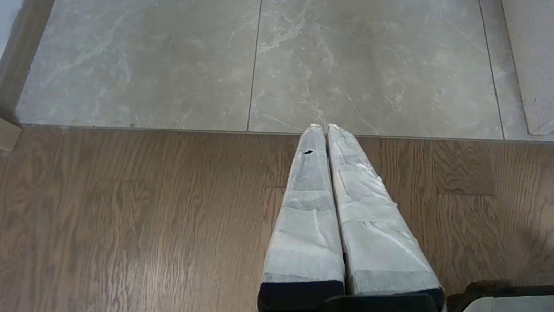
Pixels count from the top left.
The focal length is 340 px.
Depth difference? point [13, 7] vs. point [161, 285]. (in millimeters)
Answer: Behind point [161, 285], at a greater camera distance, sits point [13, 7], by 171 mm.
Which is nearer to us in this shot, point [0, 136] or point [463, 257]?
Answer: The nearer to the camera, of point [0, 136] and point [463, 257], is point [463, 257].
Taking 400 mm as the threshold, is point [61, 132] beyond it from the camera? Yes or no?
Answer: Yes.
